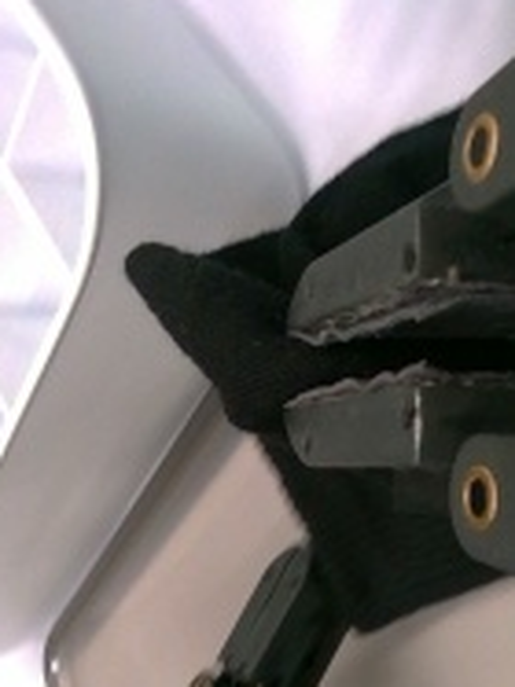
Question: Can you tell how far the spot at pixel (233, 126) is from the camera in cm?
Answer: 22.8

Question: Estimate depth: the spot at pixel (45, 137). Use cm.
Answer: 25.8

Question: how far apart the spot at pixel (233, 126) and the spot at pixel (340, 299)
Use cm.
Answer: 14.7

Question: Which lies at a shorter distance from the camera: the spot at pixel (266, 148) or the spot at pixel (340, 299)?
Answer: spot at pixel (340, 299)

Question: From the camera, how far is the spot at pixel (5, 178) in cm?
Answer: 26.0

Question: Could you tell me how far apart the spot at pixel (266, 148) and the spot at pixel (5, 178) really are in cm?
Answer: 8.4

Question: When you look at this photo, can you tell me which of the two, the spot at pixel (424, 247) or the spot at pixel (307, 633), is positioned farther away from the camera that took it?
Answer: spot at pixel (307, 633)

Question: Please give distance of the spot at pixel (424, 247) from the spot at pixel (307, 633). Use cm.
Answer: 15.8

